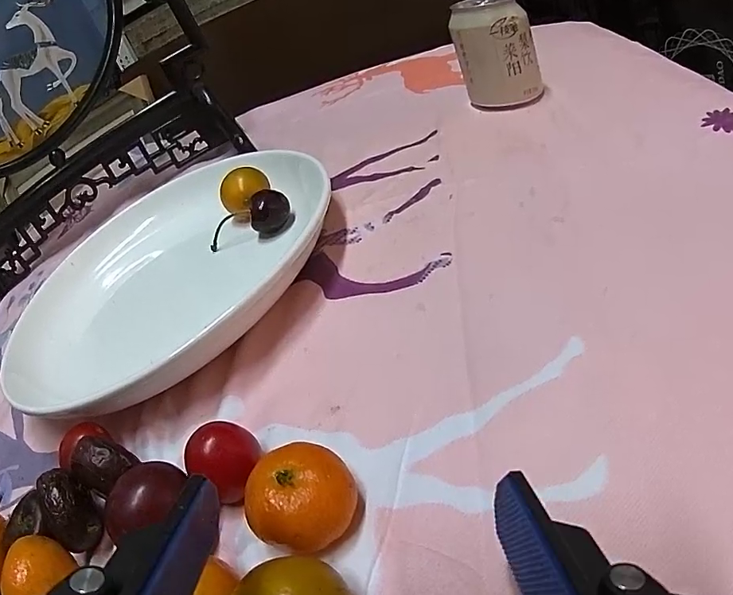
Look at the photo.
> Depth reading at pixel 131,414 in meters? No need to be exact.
roughly 0.24 m
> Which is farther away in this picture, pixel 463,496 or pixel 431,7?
pixel 431,7
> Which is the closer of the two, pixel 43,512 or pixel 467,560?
pixel 467,560
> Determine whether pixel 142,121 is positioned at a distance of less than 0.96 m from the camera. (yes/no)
yes
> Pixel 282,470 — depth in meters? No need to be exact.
roughly 0.15 m
